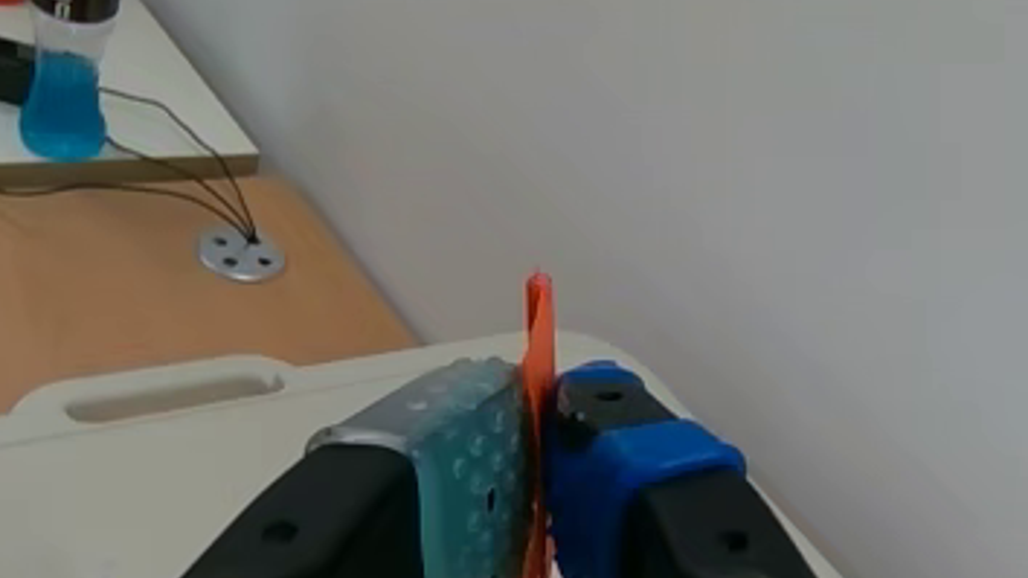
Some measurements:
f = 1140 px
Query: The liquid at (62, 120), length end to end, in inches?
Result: Approx. 3.7 in.
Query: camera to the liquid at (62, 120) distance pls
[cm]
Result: Approx. 100.0 cm.
